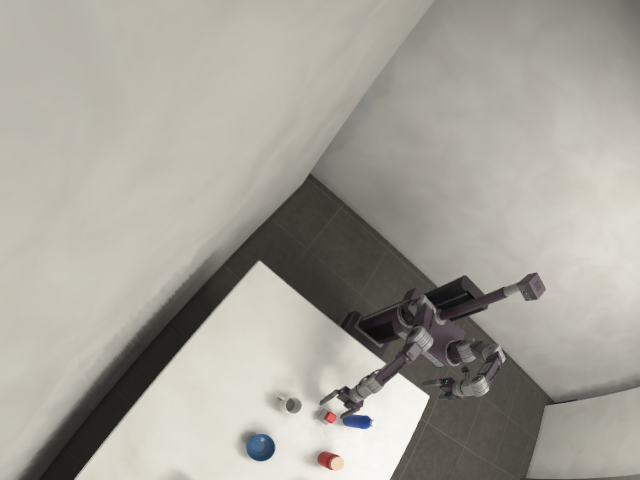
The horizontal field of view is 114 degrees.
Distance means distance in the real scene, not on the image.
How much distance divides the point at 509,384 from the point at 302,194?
3175 millimetres

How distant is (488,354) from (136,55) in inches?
58.72

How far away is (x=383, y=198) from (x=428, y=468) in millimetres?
2491

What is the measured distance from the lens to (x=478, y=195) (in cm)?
225.0

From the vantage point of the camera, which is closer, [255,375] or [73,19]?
[73,19]

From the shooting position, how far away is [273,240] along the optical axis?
2.592 m

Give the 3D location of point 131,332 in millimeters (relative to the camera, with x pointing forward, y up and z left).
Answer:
(1255, -423, 861)

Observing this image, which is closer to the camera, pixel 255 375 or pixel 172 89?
pixel 172 89

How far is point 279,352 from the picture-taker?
4.520 ft

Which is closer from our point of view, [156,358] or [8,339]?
[8,339]

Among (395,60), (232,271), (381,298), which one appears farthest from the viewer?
(381,298)

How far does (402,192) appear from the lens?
2639mm

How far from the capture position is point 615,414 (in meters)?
2.130

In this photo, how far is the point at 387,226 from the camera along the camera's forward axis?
2.992 meters

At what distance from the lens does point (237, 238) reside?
2.080 meters

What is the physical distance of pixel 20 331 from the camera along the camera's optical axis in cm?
42.6

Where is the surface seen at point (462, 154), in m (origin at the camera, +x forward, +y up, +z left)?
(2.112, 0.617, -1.029)

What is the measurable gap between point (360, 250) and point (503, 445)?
276.4 centimetres

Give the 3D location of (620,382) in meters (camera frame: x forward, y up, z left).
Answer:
(2.398, -1.726, -3.640)

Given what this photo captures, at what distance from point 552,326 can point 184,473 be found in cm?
332.2

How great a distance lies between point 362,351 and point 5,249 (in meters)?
1.515

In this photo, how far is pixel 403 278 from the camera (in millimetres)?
3001

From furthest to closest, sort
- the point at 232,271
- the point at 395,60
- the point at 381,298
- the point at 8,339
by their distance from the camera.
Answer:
the point at 381,298
the point at 232,271
the point at 395,60
the point at 8,339
